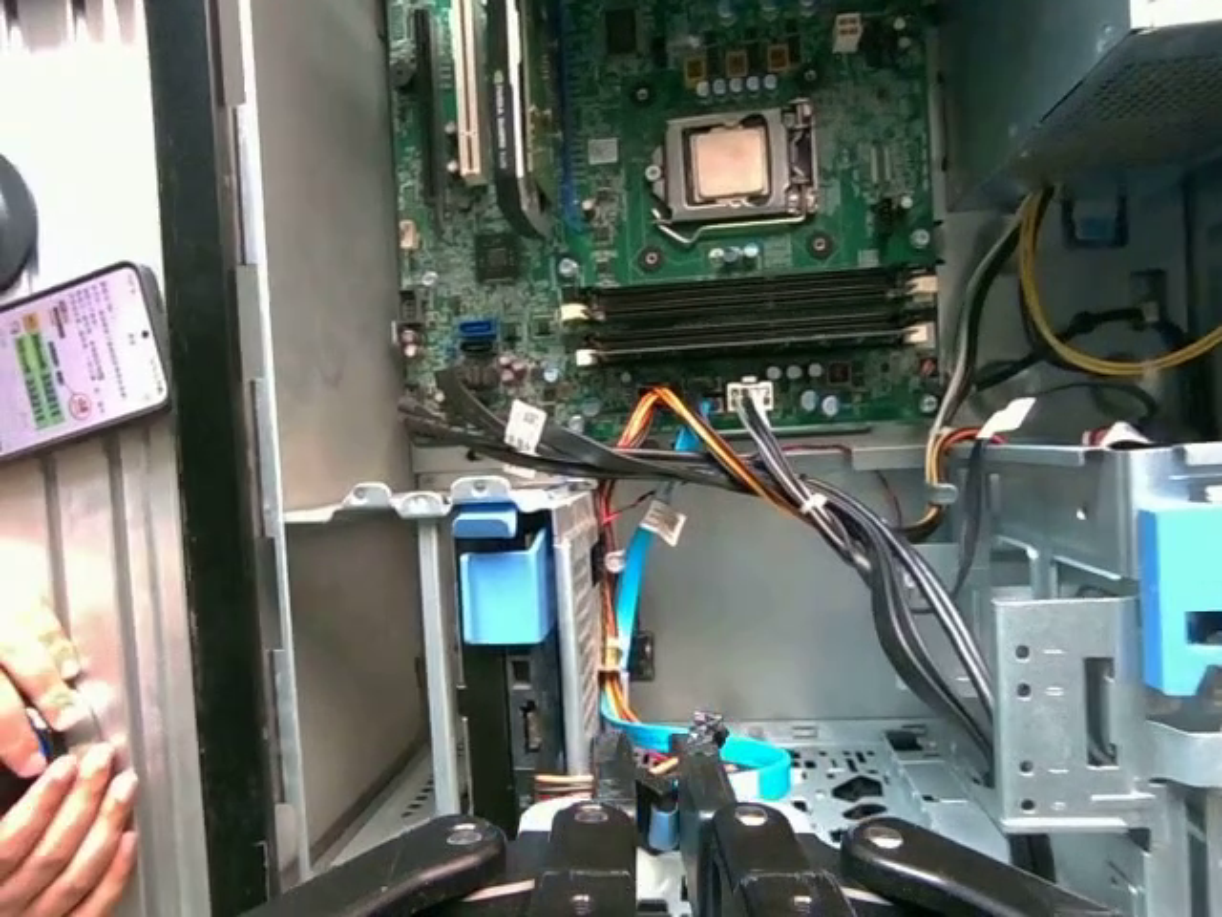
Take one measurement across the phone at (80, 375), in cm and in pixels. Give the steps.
Actual size: about 7.8 cm
Edge pixels: (51, 287), (98, 428)
Apparent size = sqrt((98 - 51)^2 + (428 - 287)^2) = 149 px
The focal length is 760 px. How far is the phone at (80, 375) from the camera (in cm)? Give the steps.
Distance from the camera = focal length * actual size / apparent size = 760 * 7.8 / 149 = 39.8 cm
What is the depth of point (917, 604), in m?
0.26
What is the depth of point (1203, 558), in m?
0.18
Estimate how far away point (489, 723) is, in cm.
22.0
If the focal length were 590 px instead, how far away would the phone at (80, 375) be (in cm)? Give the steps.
Distance from the camera = focal length * actual size / apparent size = 590 * 7.8 / 149 = 30.9 cm
